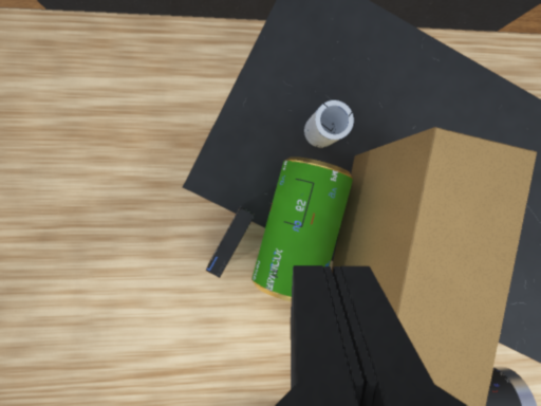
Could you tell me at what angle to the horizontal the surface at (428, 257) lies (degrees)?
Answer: Approx. 0 deg.
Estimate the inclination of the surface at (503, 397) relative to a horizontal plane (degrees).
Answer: Approx. 40 deg.
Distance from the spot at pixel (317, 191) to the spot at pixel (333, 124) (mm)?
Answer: Approx. 96 mm.
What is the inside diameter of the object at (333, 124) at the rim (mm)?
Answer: Approx. 26 mm.
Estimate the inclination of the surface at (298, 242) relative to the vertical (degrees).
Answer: Approx. 79 deg.
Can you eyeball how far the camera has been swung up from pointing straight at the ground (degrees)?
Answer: Approx. 6 deg.
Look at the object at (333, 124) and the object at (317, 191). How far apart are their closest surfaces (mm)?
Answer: Approx. 23 mm.
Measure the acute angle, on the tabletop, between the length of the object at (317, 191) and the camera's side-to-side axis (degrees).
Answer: Approx. 75 deg.
